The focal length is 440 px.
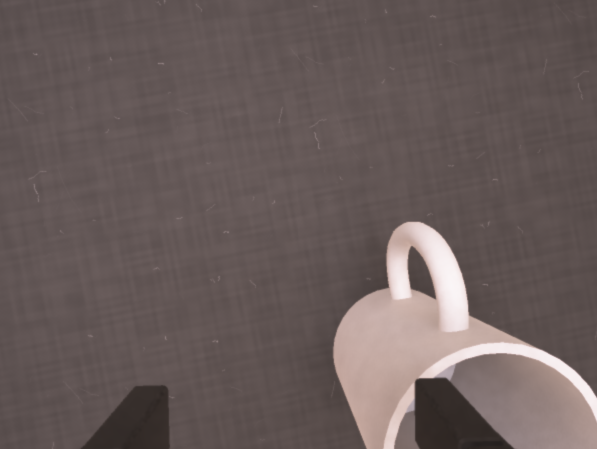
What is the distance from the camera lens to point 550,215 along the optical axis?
0.801 feet

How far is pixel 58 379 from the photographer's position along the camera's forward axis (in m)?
0.232

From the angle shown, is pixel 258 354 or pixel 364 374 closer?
pixel 364 374

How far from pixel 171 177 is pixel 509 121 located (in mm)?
190

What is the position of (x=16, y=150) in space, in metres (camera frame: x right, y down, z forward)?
(-0.149, -0.039, 0.230)

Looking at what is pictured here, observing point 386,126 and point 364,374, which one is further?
point 386,126

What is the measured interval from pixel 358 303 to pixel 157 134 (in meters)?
0.141

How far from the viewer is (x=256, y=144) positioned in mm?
236

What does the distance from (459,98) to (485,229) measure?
0.244 feet

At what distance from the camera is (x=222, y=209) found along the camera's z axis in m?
0.235

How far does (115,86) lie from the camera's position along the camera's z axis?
0.763 feet

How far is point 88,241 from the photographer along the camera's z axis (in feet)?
0.762

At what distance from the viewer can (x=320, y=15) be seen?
0.780 feet

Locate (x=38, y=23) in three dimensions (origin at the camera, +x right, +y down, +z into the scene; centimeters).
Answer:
(-13.8, -10.7, 23.1)

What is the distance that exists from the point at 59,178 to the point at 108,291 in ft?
0.214

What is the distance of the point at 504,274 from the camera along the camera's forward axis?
0.243 metres

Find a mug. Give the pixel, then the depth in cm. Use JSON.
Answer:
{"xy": [421, 347], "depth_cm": 14.3}

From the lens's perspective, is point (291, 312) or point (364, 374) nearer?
point (364, 374)
